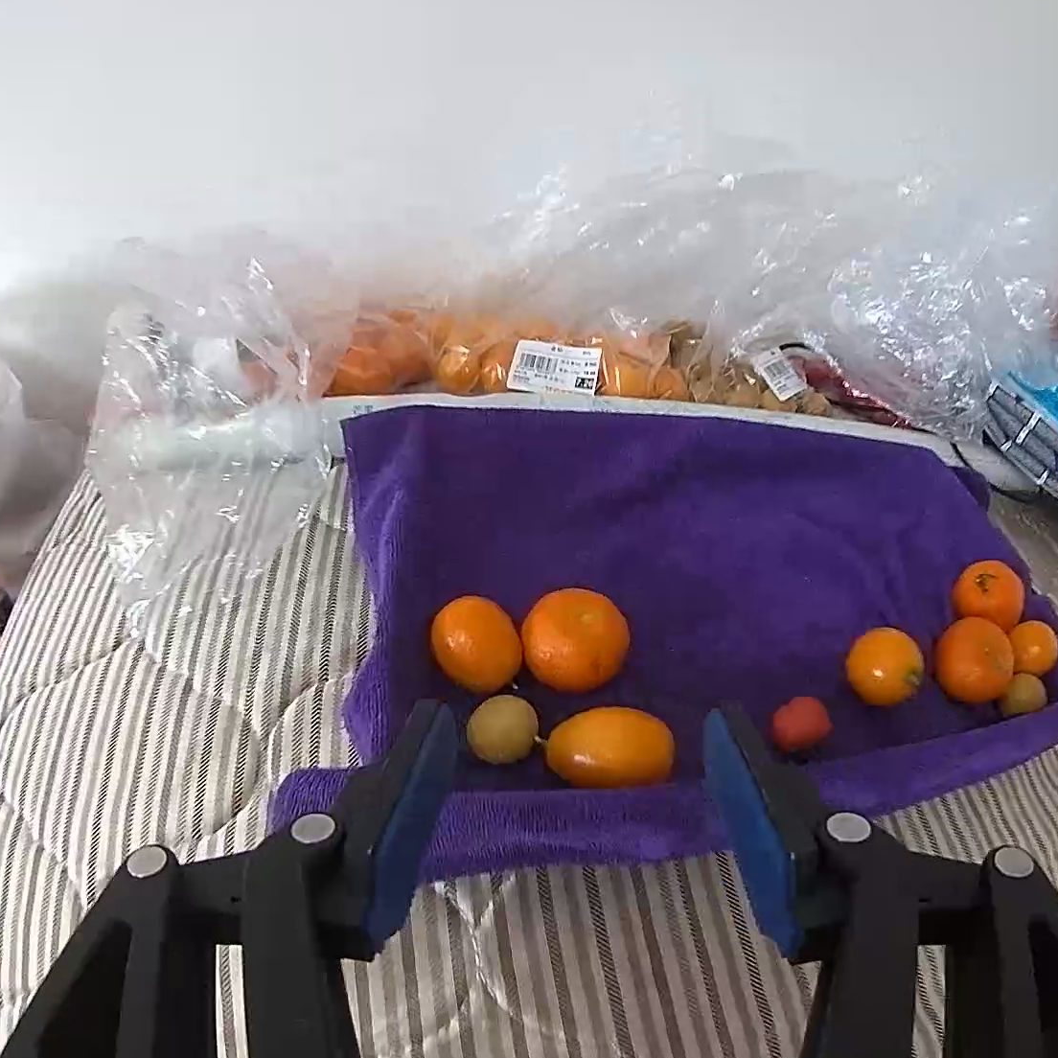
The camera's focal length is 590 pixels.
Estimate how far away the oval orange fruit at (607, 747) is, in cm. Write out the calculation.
Actual size ≈ 4.3 cm
Endpoints: (544, 747), (676, 747)
Size in the image = 676 - 544 = 132 px
Depth = focal length · actual size / size in the image = 590 · 4.3 / 132 = 19.2 cm
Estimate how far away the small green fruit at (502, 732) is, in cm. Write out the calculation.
Actual size ≈ 2.4 cm
Endpoints: (502, 695), (502, 765)
Size in the image = 765 - 695 = 70 px
Depth = focal length · actual size / size in the image = 590 · 2.4 / 70 = 20.2 cm
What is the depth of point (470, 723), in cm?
19.3
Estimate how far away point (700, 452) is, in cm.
31.1
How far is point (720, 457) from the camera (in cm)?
31.4
